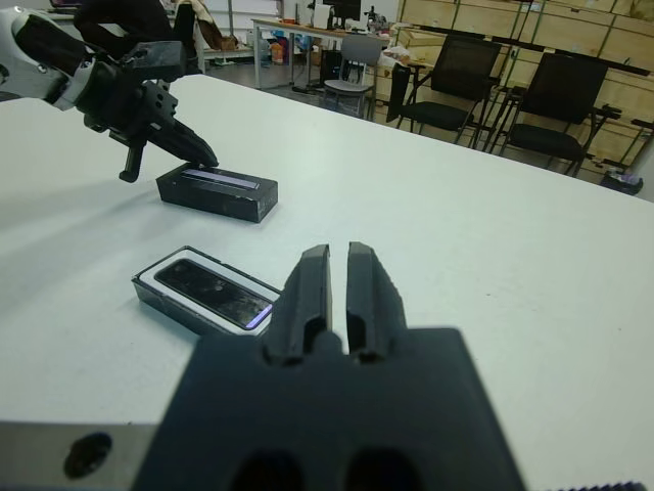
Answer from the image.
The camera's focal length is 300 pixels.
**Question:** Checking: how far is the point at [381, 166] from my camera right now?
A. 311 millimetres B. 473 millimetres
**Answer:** B. 473 millimetres

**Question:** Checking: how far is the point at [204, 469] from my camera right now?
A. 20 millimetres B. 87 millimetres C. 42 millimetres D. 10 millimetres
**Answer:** C. 42 millimetres

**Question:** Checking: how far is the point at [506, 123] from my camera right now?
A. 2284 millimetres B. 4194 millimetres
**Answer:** A. 2284 millimetres

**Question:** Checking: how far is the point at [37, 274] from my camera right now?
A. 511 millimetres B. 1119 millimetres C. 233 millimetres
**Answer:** C. 233 millimetres

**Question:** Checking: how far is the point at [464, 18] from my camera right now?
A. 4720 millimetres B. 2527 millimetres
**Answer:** B. 2527 millimetres

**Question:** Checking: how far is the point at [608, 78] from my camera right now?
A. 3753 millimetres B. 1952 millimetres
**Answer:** B. 1952 millimetres

